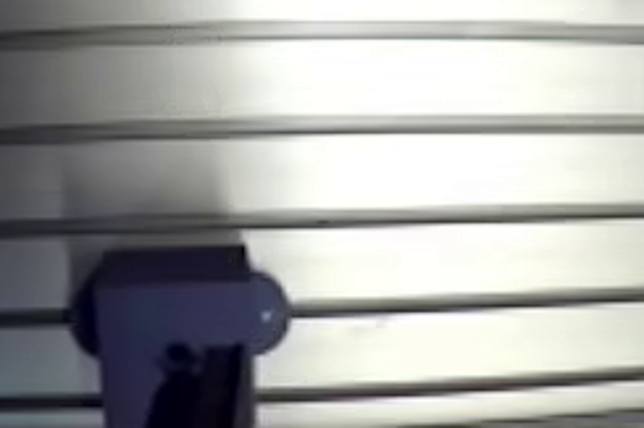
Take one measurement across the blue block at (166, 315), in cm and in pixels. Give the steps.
True size: about 8.8 cm
Edge pixels: (95, 361), (248, 264)
Apparent size = sqrt((248 - 95)^2 + (361 - 264)^2) = 181 px
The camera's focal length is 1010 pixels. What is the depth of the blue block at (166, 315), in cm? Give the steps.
Distance from the camera = focal length * true size / apparent size = 1010 * 8.8 / 181 = 49.1 cm
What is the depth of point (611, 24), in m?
0.530
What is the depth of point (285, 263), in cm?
54.3
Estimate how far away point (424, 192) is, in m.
0.542
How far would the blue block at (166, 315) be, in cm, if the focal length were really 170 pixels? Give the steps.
Distance from the camera = focal length * true size / apparent size = 170 * 8.8 / 181 = 8.3 cm
